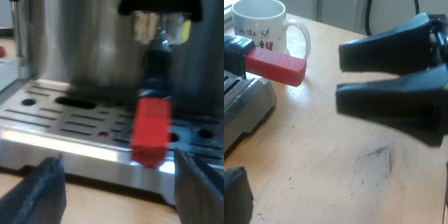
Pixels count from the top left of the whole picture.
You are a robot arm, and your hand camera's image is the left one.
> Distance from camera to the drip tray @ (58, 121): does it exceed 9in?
Yes
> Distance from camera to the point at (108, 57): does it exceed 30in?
No
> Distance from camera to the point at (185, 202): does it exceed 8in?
No
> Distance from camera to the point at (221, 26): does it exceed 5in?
Yes
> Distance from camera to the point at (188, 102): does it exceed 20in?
No
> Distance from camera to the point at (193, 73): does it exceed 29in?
No
